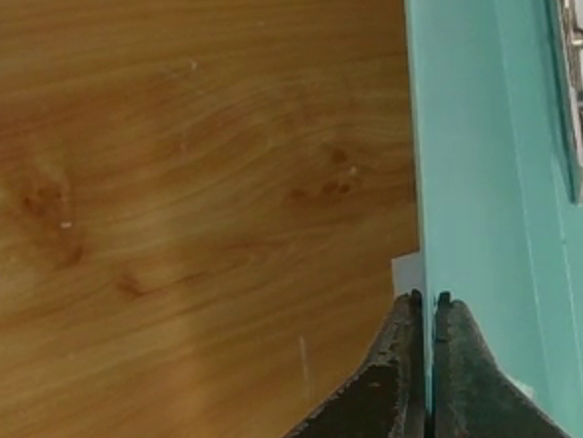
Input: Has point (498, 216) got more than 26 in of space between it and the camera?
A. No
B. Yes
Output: A
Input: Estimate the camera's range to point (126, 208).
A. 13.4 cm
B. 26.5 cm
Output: B
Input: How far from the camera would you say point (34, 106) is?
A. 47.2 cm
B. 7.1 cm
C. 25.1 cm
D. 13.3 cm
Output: C
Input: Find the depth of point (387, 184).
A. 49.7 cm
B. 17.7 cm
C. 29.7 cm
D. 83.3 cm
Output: C
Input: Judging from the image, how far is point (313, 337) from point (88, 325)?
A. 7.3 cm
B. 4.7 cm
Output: A
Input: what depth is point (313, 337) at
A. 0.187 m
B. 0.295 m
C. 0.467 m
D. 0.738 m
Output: B
